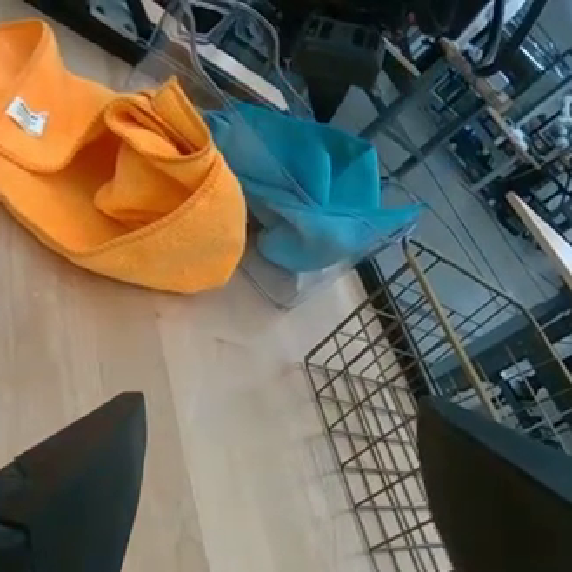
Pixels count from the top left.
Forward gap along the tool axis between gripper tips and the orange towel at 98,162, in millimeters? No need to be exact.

It's 270 mm.

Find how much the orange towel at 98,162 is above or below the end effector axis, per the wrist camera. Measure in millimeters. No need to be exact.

Shift 21 mm up to line up.

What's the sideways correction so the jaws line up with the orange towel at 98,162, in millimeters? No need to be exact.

94 mm to the left to line up with the orange towel at 98,162.

